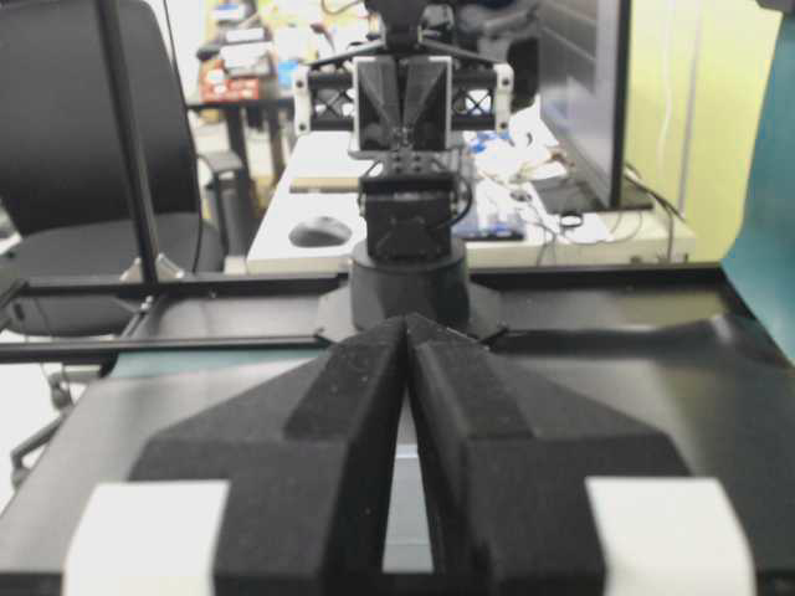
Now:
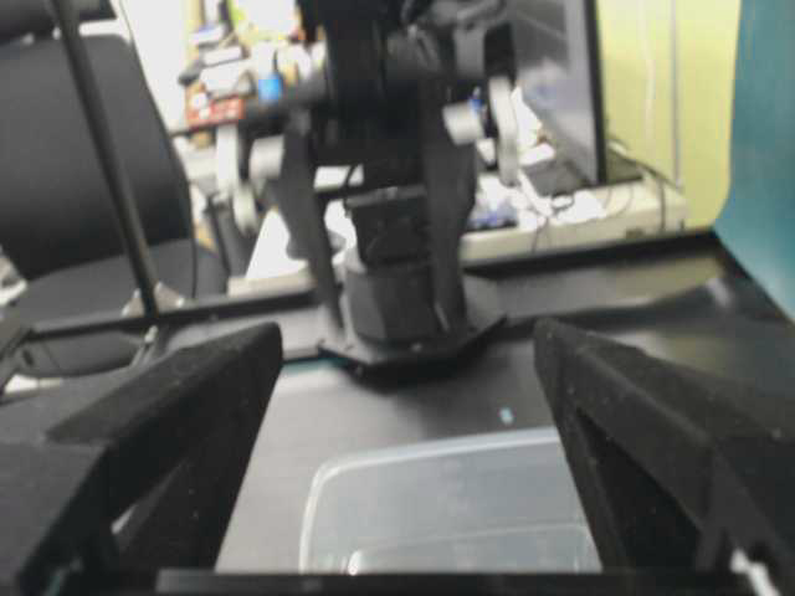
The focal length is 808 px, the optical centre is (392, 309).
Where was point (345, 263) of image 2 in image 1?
[353, 255]
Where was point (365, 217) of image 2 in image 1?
[378, 213]
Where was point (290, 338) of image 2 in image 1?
[289, 324]
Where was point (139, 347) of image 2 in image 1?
[134, 314]
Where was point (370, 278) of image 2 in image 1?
[377, 273]
